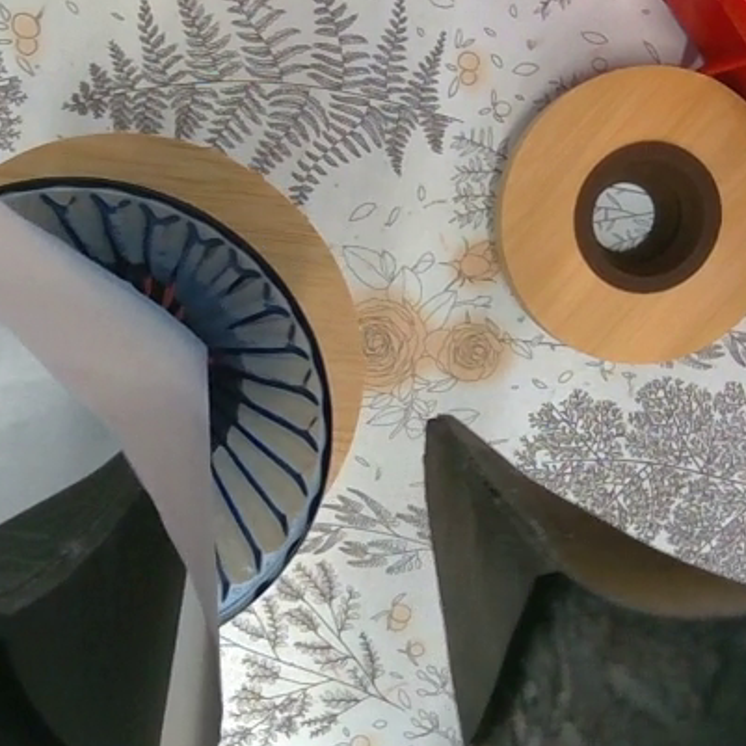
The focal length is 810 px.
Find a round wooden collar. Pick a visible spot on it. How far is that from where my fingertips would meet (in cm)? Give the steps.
Where the fingertips would meet: at (310, 432), depth ~ 14.9 cm
Round wooden collar: at (653, 129), depth ~ 31.9 cm
Forward = object depth - fingertip depth = 31.9 - 14.9 = 17.0 cm
Right of the fingertips ~ 13.6 cm
Down from the fingertips ~ -9.9 cm
Distance = sqrt(forward**2 + right**2 + down**2) = sqrt(17.0**2 + 13.6**2 + (-9.9)**2) = 23.9 cm
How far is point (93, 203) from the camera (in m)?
0.14
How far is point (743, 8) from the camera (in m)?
0.26
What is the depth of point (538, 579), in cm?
7.3
